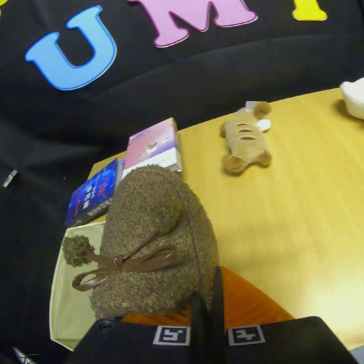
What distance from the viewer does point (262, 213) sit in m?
0.412

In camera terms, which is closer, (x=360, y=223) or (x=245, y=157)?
(x=360, y=223)

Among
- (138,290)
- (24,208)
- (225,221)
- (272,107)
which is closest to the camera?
(138,290)

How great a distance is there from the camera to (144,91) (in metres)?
0.690

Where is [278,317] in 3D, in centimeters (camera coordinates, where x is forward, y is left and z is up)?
(7.0, -4.0, -6.9)

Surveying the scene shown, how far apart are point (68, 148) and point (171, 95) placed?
21.16 inches

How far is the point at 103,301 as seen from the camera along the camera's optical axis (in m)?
0.096

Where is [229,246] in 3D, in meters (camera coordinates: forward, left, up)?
(0.394, -0.089, -0.143)

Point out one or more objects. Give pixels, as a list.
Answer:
- cream box (69,307)

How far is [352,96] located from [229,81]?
0.418 metres

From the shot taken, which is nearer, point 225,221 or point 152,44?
point 225,221

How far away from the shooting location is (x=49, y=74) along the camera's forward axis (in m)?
0.576

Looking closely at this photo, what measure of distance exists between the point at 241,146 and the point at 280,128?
171 mm

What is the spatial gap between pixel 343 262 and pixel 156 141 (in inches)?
21.50

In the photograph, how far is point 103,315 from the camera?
91mm

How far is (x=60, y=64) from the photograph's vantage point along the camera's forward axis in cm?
55.6

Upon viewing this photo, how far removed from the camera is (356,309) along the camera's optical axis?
0.198m

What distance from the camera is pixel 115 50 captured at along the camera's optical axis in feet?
1.825
